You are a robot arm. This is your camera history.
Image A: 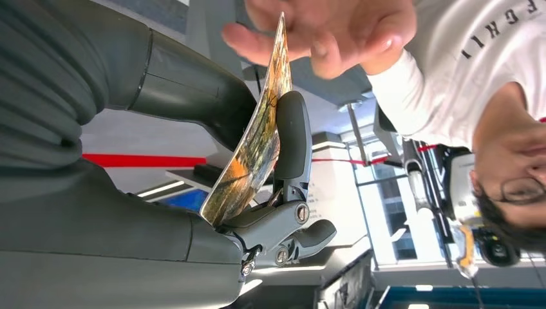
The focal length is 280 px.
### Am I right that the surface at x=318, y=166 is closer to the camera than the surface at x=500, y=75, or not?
No

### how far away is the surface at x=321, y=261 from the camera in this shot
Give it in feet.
17.3

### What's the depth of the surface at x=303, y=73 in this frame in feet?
8.6

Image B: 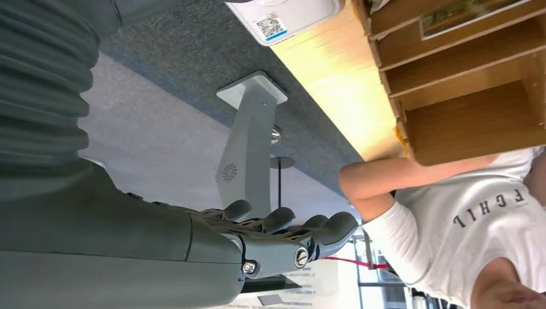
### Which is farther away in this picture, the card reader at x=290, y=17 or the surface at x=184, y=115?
surface at x=184, y=115

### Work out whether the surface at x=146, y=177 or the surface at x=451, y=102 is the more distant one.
surface at x=146, y=177

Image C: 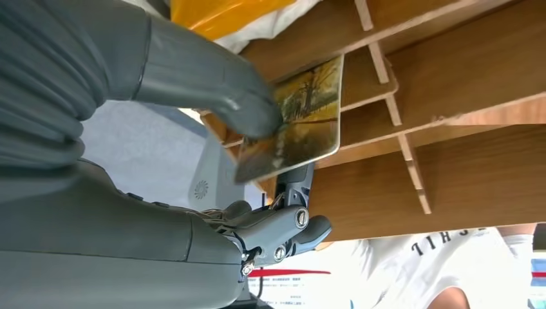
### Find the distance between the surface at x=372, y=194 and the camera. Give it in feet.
0.7

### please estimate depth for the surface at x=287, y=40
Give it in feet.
0.5

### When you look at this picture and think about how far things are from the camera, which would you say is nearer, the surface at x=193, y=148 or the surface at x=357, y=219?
surface at x=357, y=219

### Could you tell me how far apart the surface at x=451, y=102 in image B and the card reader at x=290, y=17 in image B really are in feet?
0.6

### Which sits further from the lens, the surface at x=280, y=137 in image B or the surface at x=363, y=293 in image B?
surface at x=363, y=293 in image B

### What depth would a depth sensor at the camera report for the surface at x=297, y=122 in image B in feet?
6.3

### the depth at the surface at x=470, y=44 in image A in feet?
2.0

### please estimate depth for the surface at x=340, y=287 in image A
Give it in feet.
8.6

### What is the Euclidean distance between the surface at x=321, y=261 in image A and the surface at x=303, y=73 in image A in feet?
12.8

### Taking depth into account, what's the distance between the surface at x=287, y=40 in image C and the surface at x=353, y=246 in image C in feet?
2.1

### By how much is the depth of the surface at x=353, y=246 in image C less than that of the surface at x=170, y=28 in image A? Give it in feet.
3.1

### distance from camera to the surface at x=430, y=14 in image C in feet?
0.3

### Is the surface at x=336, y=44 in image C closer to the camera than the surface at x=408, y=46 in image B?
Yes

